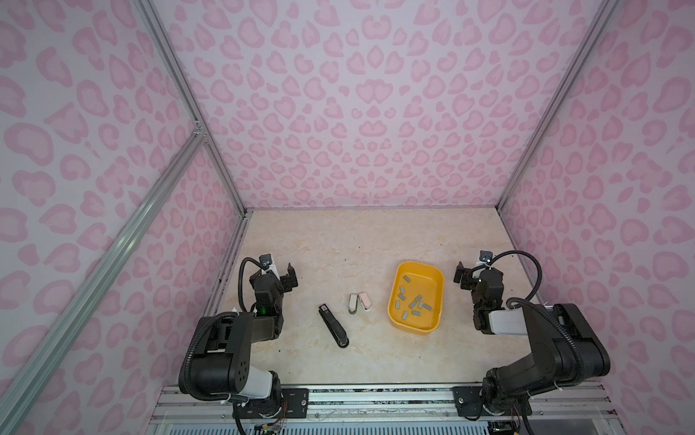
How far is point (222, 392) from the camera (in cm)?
43.9
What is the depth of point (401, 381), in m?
0.788
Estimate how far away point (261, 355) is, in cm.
83.9
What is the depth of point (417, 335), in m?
0.869
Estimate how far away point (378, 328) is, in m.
0.889
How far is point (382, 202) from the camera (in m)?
1.252
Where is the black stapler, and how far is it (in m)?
(337, 330), 0.848 m
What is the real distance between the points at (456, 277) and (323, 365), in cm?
50.3
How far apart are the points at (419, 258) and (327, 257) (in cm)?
36.0
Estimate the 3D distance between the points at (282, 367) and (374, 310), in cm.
33.3
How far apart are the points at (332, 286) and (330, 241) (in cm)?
20.8
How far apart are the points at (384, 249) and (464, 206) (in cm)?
46.5
